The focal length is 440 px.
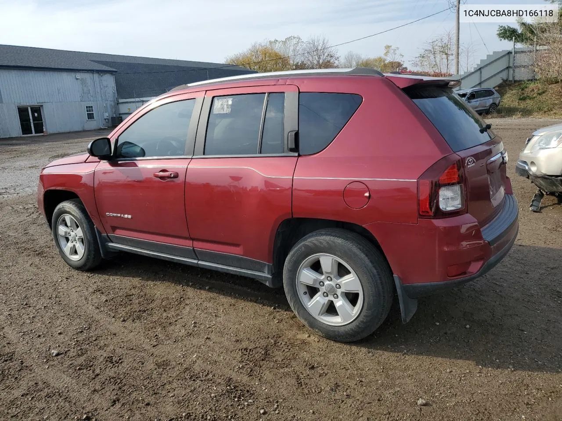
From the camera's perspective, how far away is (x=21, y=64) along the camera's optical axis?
104ft

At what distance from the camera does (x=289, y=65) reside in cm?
5700

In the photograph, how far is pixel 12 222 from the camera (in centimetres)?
740

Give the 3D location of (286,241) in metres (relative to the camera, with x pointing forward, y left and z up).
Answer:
(3.55, -0.04, -0.25)

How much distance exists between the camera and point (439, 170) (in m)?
2.76

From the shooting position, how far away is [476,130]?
3.40m

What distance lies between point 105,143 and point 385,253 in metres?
2.96

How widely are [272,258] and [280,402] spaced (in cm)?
113

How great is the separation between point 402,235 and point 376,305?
54 cm

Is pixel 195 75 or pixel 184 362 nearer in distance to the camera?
pixel 184 362

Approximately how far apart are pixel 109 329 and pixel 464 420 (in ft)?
9.00

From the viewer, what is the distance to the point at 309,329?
138 inches

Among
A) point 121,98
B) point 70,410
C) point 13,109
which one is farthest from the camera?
point 121,98

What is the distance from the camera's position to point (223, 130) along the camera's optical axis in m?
3.76

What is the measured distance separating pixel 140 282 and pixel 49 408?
1.98 meters

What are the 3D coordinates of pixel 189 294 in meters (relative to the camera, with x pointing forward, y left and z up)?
(4.26, 0.88, -0.82)

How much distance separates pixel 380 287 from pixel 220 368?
1244 mm

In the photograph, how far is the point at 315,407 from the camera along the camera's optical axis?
8.67 ft

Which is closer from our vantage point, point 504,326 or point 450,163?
point 450,163

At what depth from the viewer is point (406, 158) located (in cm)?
286

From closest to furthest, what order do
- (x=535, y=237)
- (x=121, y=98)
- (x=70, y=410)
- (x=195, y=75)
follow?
1. (x=70, y=410)
2. (x=535, y=237)
3. (x=121, y=98)
4. (x=195, y=75)

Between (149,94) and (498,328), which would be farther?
(149,94)

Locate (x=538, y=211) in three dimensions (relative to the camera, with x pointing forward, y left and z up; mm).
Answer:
(6383, -3736, -16)
